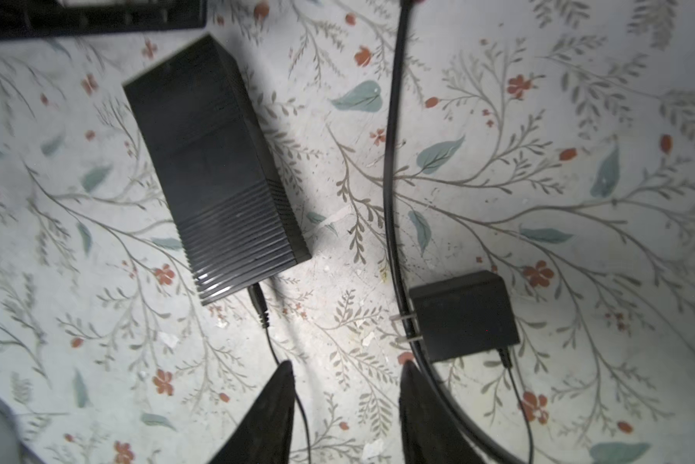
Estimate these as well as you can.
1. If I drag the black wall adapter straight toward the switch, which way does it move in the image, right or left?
left
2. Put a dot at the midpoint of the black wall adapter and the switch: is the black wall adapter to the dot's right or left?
right
